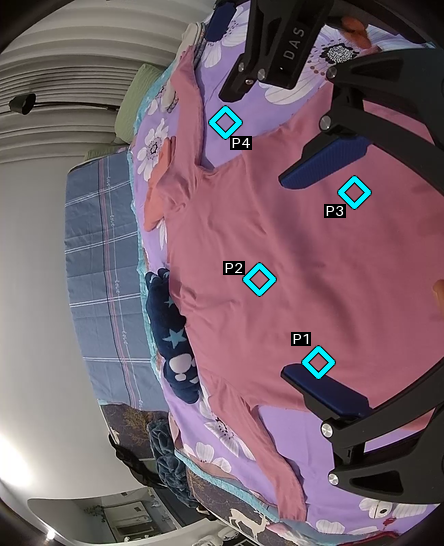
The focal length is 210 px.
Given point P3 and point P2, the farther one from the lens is point P2.
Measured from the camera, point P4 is 28.5cm away.
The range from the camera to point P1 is 21.3cm.
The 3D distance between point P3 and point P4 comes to 24.3cm.
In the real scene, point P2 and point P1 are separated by 13.4cm, point to point.
